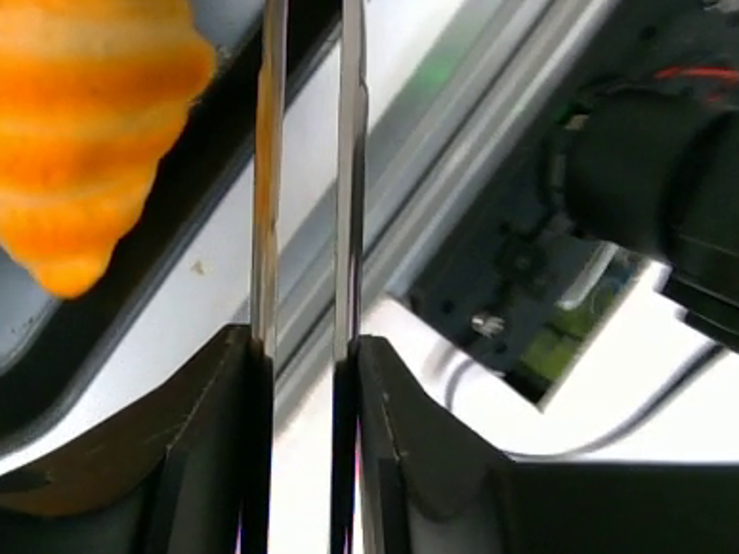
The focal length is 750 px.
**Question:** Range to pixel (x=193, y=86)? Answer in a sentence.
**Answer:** That's 0.196 m.

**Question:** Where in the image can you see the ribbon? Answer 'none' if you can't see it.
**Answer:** none

